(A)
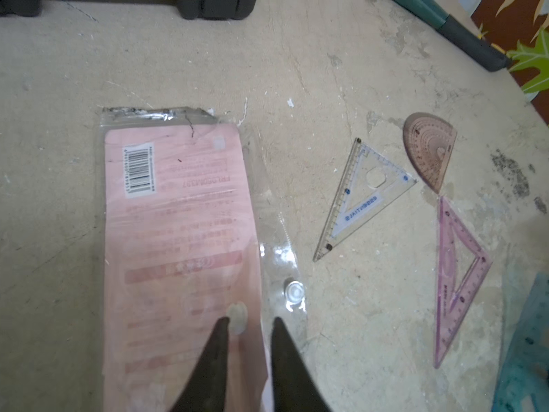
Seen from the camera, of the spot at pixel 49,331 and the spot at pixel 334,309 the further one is the spot at pixel 334,309.
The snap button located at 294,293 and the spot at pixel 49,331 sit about 12.6 centimetres from each other.
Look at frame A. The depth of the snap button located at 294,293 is 14.8 centimetres.
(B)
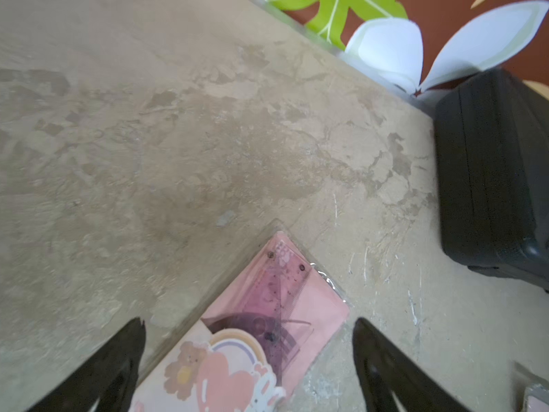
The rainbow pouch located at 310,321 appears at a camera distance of 17.4 centimetres.
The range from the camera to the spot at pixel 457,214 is 23.3 centimetres.
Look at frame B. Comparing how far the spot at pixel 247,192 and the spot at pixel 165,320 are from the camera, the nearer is the spot at pixel 165,320.
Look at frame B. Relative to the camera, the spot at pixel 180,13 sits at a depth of 19.3 centimetres.
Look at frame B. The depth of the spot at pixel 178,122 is 16.9 centimetres.
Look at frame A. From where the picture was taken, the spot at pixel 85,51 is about 14.6 centimetres away.
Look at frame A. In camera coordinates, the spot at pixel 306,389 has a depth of 6.3 centimetres.
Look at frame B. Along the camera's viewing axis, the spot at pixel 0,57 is 13.0 centimetres out.
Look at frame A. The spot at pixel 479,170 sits 27.1 centimetres from the camera.
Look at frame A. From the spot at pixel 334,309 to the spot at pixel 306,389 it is 9.8 centimetres.
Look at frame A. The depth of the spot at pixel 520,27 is 43.1 centimetres.
